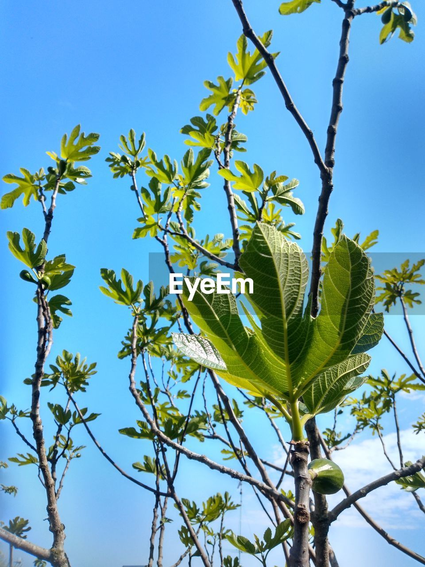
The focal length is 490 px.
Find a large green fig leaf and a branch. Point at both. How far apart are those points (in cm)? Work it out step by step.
Large green fig leaf: at (285, 325), depth: about 32.6 cm
Branch: at (228, 184), depth: about 80.1 cm
Offset across the image: about 18.9 cm
Depth offset = 80.1 - 32.6 = 47.5 cm
Straight-line distance = sqrt(offset across the image^2 + depth offset^2) = sqrt(18.9^2 + 47.5^2) = 51.1 cm
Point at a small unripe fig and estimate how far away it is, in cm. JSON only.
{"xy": [326, 476], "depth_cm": 34.5}
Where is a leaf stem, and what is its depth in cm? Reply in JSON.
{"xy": [296, 422], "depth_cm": 35.6}
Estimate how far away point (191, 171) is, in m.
0.99
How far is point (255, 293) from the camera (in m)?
0.32
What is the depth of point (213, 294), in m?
0.33
